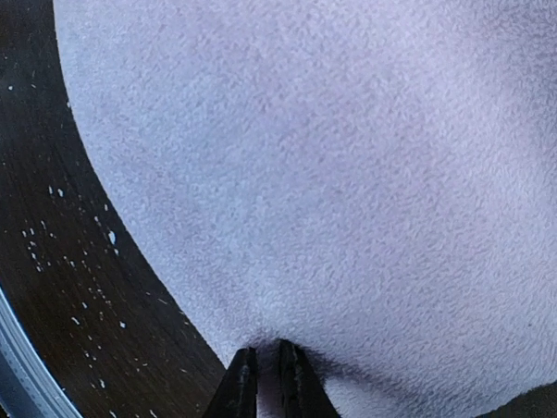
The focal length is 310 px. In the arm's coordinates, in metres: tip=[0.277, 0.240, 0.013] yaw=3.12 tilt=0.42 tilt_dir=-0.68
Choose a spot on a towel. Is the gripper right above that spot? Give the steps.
Towel: pixel (321, 150)
Spot straight below the gripper: (272, 359)
Offset right in the image ≈ 0.014 m
Offset up in the image ≈ 0.066 m
Image right, in the arm's axes = (cos(yaw), sin(yaw)) = (cos(3.12), sin(3.12)) = (-1.000, 0.022)
Image up, in the arm's axes = (-sin(yaw), cos(yaw)) = (-0.022, -1.000)
Move = offset right × image right + offset up × image up = 0.014 × (-1.000, 0.022) + 0.066 × (-0.022, -1.000) = (-0.015, -0.066) m
Goal = tip + move = (0.277, 0.240) + (-0.015, -0.066) = (0.262, 0.174) m
Distance to move = √((-0.015)² + (-0.066)²) = 0.068 m
Lined up (within 0.02 m)? 0.068 ≥ 0.02, so no
